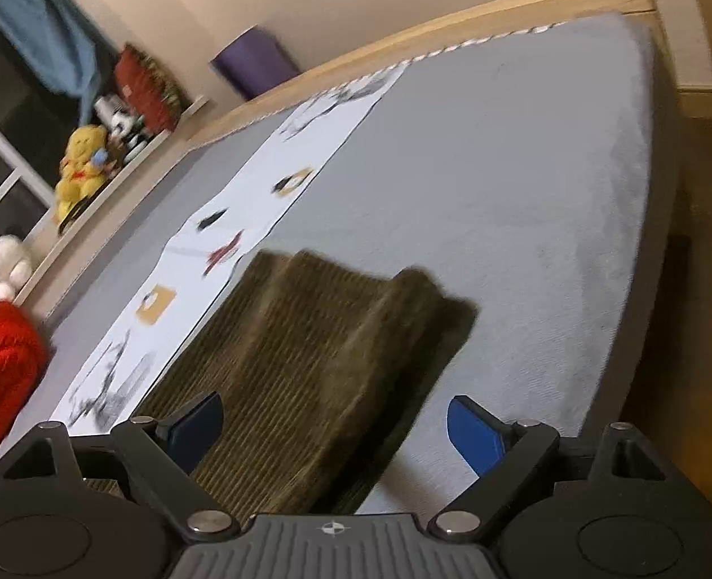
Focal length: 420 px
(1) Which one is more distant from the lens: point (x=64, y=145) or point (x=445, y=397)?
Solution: Point (x=64, y=145), I'd say.
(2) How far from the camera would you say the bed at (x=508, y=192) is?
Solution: Looks like 314 mm.
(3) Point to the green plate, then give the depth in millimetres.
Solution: I can't spot any green plate.
